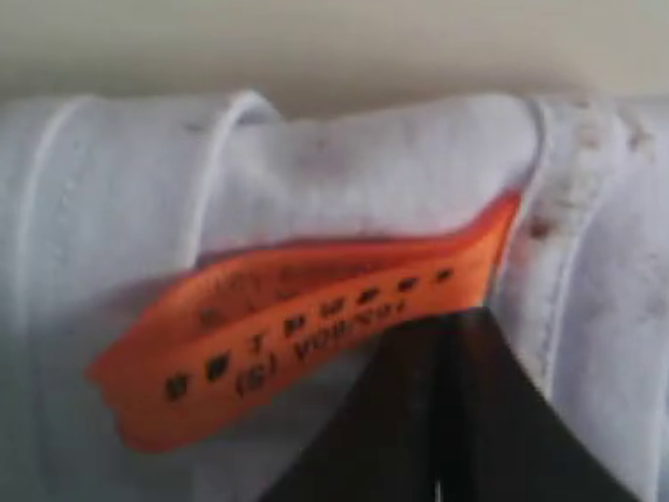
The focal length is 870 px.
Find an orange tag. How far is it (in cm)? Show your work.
Location: (291, 335)
Edges: (104, 400), (520, 197)
Size in the image = √((520 − 104)² + (400 − 197)²) = 463 px
Real size ≈ 5.3 cm
Depth = focal length × real size / size in the image = 870 × 5.3 / 463 = 10.0 cm
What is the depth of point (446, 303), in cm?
10.5
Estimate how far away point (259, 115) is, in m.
0.110
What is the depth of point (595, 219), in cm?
11.6
